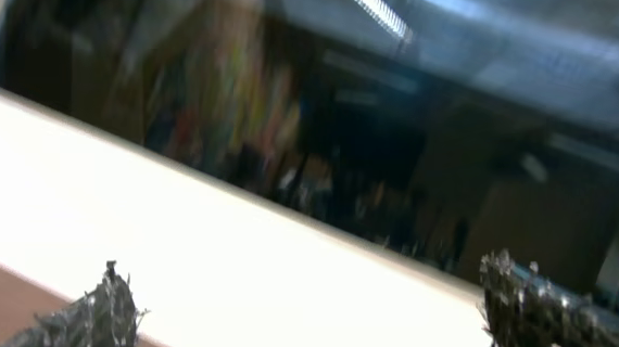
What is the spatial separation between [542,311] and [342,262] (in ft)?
2.32

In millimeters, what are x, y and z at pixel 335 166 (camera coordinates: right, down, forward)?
(58, -16, 809)

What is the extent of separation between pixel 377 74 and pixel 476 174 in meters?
0.31

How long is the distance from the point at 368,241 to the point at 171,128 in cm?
55.1

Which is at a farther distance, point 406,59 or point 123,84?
point 123,84

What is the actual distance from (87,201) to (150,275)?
0.786ft

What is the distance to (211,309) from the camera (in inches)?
30.53

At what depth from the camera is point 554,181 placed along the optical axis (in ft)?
2.45

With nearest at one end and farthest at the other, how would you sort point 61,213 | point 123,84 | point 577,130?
point 577,130
point 61,213
point 123,84

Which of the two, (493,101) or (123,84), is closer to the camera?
(493,101)

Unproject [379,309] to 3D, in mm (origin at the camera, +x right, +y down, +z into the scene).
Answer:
(147, 287, 743)

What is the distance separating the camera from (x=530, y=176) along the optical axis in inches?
29.64

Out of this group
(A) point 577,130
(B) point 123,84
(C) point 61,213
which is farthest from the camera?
(B) point 123,84

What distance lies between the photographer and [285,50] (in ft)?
2.78

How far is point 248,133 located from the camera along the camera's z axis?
843 mm

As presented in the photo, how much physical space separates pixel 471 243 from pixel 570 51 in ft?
1.51

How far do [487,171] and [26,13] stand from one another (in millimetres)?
1263

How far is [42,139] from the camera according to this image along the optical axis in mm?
850

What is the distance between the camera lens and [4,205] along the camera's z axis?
2.776 ft

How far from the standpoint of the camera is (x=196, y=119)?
2.831 ft

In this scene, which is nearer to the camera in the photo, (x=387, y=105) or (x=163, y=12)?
(x=387, y=105)

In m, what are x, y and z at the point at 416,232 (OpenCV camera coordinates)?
(0.232, 0.129, 0.773)

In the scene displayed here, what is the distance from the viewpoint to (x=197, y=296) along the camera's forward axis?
780 mm
